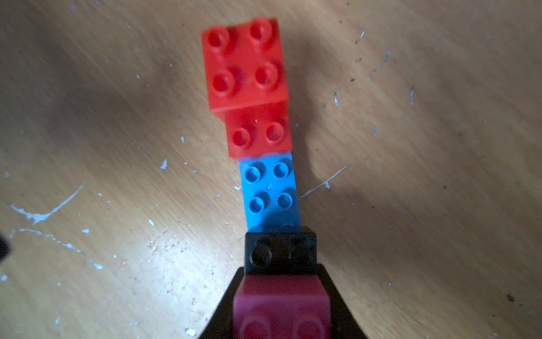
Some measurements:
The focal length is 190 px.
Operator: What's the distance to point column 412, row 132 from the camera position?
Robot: About 128 mm.
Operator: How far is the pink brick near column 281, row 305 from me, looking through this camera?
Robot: Approximately 62 mm.
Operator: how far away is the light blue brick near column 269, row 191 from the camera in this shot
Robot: Roughly 99 mm.
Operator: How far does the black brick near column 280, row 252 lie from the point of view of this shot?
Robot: Looks like 80 mm.
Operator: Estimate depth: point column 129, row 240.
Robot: Around 134 mm.
